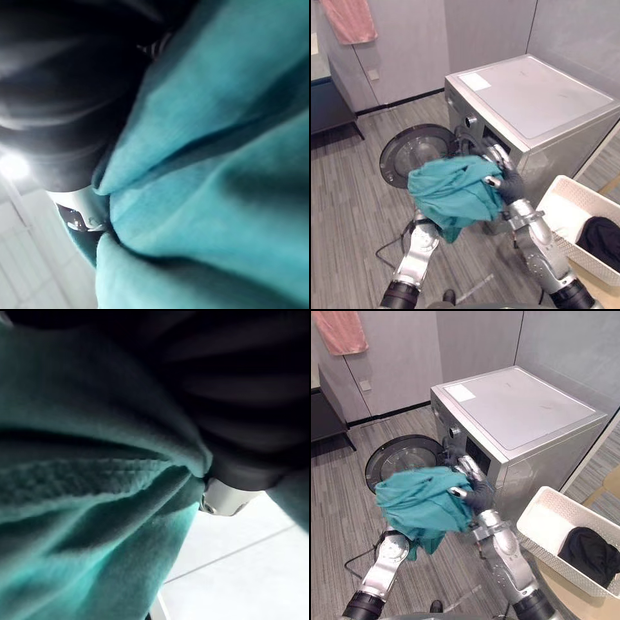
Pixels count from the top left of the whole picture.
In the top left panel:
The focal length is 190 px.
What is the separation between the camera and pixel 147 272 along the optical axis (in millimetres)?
80

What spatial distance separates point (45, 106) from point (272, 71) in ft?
0.243

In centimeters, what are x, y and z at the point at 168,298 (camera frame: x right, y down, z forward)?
(0.5, 5.2, 6.8)

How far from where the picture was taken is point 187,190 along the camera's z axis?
0.259 ft

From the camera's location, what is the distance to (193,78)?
69 mm

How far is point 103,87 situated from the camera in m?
0.067

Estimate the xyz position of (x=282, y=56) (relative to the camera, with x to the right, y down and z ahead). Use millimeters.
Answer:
(40, -31, 63)

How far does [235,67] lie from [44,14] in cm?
5.7

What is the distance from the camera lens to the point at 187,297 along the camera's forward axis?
0.209ft

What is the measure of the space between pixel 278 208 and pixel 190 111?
0.041 m

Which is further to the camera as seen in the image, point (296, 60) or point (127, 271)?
point (127, 271)

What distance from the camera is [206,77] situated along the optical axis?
0.068 metres

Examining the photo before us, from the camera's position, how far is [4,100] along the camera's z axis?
0.199 ft

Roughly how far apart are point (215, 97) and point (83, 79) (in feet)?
0.146

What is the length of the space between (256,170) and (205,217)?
2.6 cm

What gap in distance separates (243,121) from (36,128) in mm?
74

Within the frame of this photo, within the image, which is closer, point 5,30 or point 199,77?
point 5,30

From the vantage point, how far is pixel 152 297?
0.236 feet

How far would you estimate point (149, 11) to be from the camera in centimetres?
7.4

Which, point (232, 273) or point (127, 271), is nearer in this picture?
point (232, 273)

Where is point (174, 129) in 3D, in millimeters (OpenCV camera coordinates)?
(6, -8, 61)
